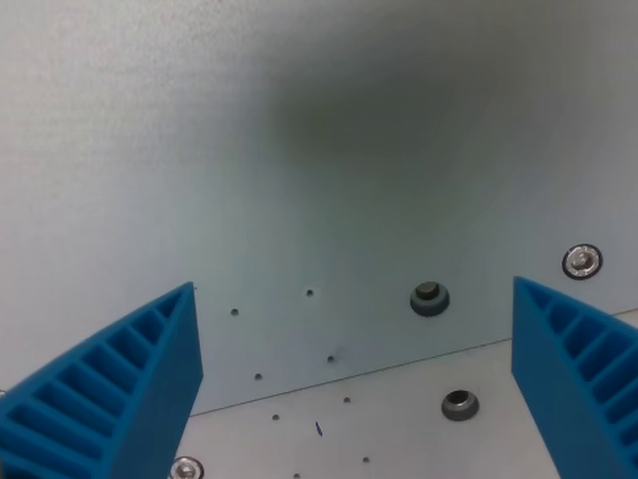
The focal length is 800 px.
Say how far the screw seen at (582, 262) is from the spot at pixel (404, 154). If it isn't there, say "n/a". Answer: 9.8 cm
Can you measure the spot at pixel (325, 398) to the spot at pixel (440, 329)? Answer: 6.7 cm
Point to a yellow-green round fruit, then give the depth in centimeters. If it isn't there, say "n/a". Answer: n/a
